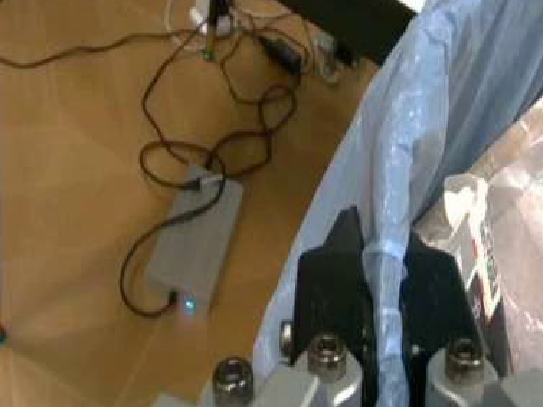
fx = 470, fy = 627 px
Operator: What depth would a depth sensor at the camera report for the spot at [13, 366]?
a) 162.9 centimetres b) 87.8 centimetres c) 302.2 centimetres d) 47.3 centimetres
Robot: b
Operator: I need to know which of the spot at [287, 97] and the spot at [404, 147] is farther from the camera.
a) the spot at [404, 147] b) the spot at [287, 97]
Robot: b
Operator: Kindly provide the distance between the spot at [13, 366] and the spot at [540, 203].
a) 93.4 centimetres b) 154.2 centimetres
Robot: a
